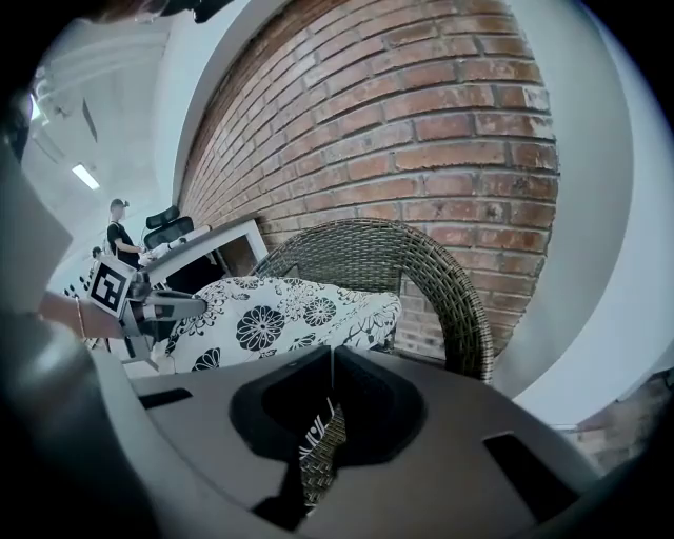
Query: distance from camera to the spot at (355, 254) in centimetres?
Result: 36.7 cm.
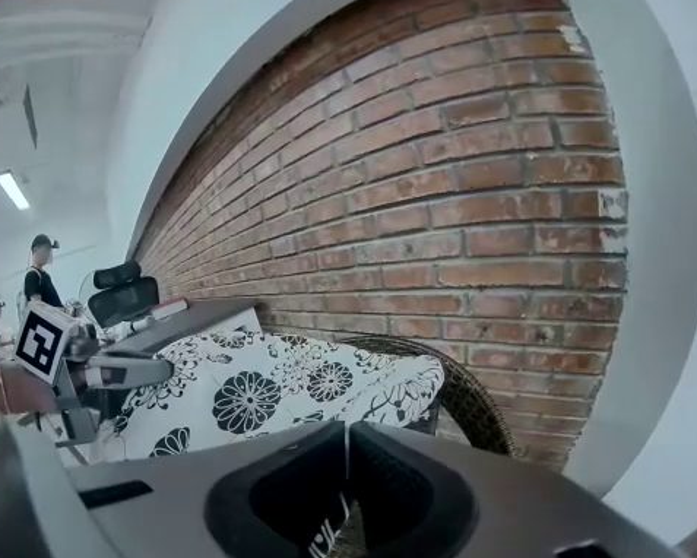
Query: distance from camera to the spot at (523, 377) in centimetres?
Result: 36.3 cm.
